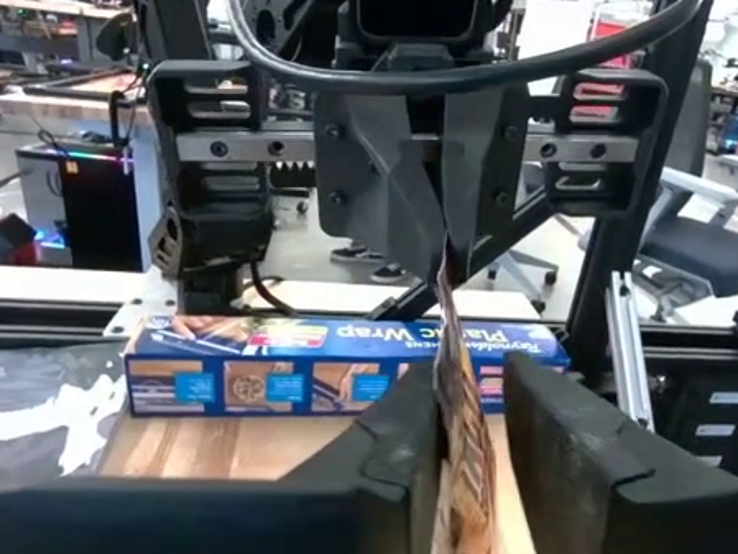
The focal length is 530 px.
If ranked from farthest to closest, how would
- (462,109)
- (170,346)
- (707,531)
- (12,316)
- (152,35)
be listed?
(12,316), (152,35), (170,346), (462,109), (707,531)

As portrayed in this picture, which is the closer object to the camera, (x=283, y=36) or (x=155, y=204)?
(x=283, y=36)

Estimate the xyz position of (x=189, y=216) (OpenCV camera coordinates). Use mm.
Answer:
(-69, -24, 214)

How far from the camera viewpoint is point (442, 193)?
0.498ft

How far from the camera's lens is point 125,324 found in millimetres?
487

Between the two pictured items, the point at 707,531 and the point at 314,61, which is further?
the point at 314,61

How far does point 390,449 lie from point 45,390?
0.436 meters

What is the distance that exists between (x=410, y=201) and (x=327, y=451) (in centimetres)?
9.4

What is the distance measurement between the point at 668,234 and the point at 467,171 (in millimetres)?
1778

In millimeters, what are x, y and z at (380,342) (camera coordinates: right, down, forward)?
(10, 53, 427)

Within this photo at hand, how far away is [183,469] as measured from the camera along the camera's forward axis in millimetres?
370

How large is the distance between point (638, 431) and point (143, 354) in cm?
38.3

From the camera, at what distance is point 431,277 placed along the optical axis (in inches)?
5.58

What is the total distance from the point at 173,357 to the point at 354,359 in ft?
0.427

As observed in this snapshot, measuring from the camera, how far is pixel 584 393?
0.080 meters

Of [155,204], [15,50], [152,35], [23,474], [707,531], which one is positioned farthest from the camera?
[15,50]

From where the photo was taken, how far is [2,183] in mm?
3176

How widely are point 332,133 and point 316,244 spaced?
106.58 inches

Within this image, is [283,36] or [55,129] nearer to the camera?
[283,36]

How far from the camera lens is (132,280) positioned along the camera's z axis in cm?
60.3

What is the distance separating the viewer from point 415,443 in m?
0.066

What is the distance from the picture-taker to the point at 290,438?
404mm

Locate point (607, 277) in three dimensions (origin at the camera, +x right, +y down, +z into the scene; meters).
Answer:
(0.219, 0.000, 0.470)
